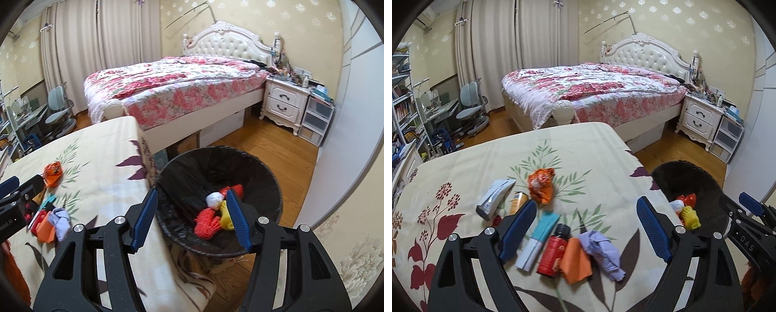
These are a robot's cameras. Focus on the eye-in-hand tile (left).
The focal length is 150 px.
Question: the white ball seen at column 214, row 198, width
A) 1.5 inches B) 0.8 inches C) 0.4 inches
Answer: A) 1.5 inches

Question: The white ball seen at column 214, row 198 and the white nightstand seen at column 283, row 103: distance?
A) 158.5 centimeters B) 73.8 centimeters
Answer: A) 158.5 centimeters

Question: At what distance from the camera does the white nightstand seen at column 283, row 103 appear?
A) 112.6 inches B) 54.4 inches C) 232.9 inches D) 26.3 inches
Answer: B) 54.4 inches

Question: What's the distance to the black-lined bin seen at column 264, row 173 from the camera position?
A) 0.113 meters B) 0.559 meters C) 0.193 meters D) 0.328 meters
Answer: D) 0.328 meters

